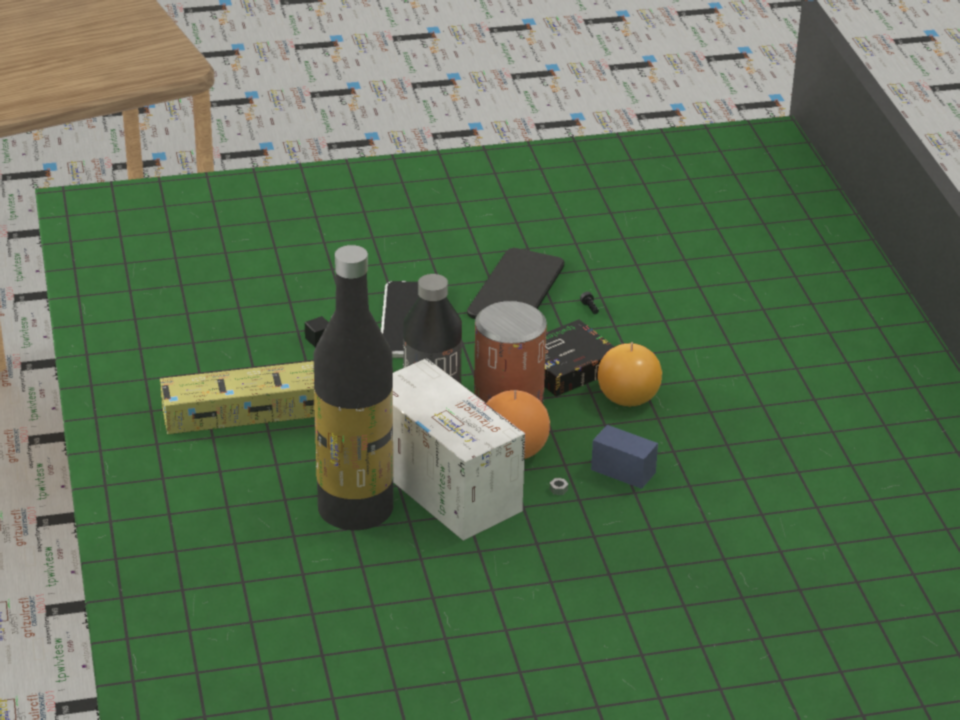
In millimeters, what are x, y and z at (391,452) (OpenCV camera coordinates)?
(-87, 91, 2253)

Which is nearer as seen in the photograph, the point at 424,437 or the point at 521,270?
the point at 424,437

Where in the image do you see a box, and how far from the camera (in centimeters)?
(572, 357), 247.5 centimeters

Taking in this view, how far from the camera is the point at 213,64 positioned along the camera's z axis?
15.225 ft

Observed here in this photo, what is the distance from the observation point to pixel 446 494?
225.8 centimetres

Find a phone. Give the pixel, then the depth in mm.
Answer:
(518,280), 2628 mm

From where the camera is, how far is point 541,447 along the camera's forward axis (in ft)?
7.73

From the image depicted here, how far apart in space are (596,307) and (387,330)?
238mm

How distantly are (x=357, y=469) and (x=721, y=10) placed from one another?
284.8 centimetres

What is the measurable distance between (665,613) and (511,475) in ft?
0.69

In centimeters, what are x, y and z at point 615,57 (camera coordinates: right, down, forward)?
(27.7, -61.8, 469.5)

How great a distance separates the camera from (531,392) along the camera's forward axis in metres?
2.40

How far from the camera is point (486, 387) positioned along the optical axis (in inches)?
94.54

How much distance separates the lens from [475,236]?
2.72 meters

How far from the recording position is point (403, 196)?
278.9cm

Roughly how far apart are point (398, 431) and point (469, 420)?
0.255ft

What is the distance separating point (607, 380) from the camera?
7.944ft

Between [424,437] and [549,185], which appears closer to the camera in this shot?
[424,437]

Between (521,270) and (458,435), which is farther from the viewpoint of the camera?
(521,270)
